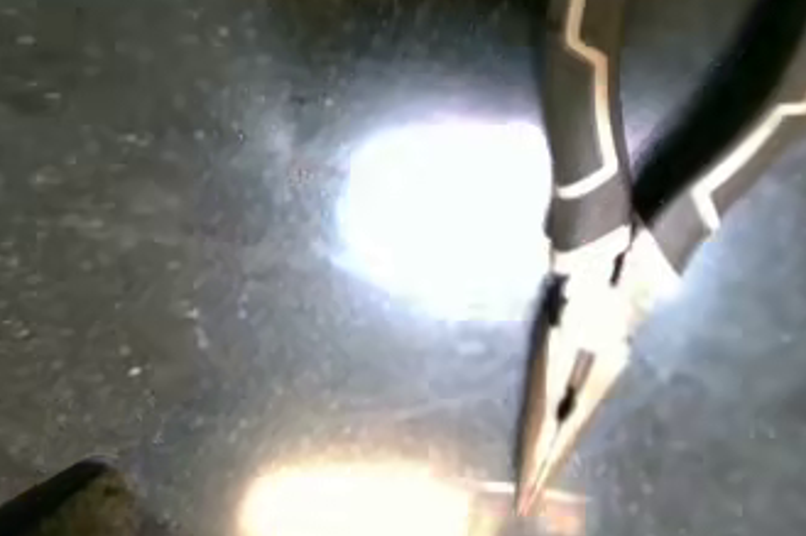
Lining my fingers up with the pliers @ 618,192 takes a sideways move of 2 cm right.
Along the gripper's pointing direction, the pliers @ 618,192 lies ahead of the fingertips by 9 cm.
